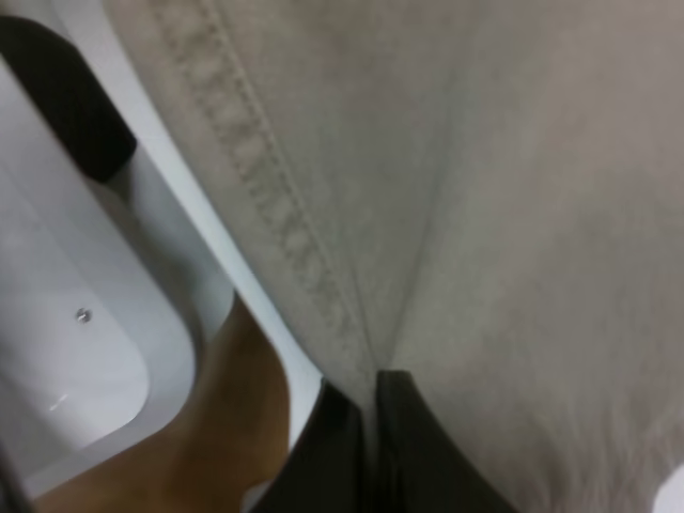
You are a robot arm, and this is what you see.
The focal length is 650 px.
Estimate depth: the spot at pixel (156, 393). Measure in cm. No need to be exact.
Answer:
The camera is 44 centimeters from the spot at pixel (156, 393).
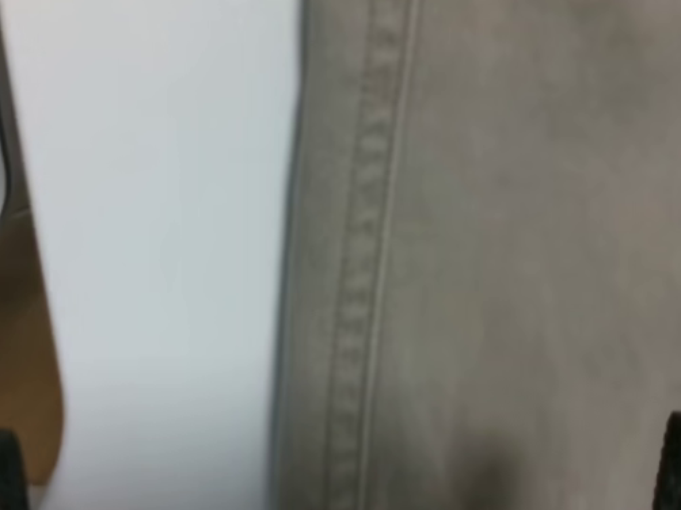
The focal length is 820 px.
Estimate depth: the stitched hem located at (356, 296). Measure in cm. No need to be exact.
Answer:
The camera is 17 centimeters from the stitched hem located at (356, 296).
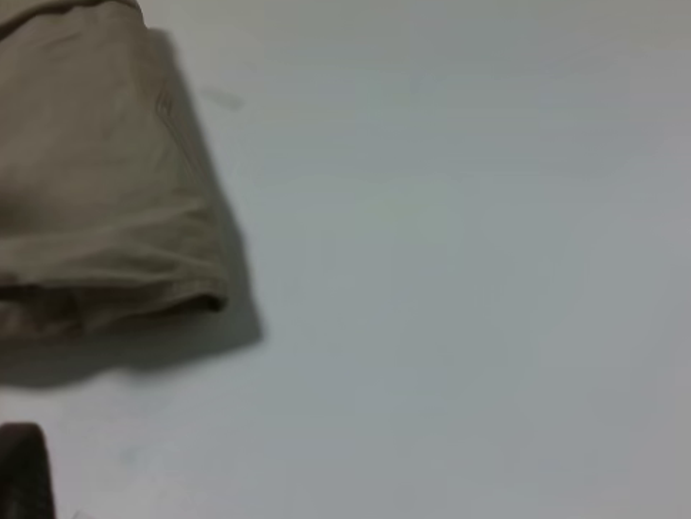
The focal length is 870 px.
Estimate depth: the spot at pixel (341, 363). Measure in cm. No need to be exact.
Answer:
The camera is 44 centimeters from the spot at pixel (341, 363).
